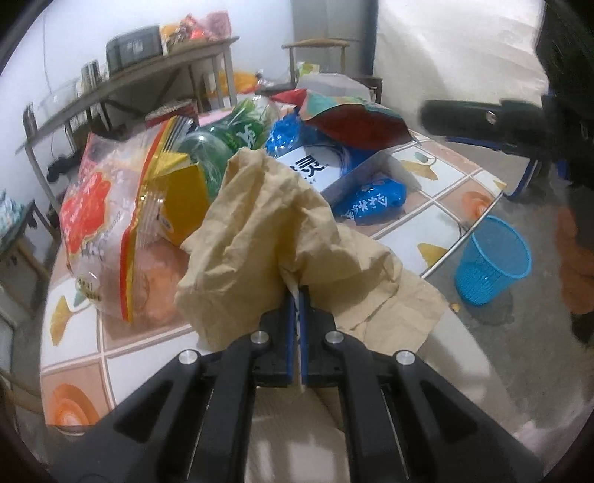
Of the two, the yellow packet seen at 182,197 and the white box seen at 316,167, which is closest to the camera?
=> yellow packet
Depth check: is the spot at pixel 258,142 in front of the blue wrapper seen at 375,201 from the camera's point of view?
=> no
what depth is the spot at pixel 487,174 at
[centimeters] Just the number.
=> 23.5
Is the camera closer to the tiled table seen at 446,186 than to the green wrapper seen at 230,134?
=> no
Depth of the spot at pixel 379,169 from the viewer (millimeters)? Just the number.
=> 228
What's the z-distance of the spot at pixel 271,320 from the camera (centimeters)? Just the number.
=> 9.3
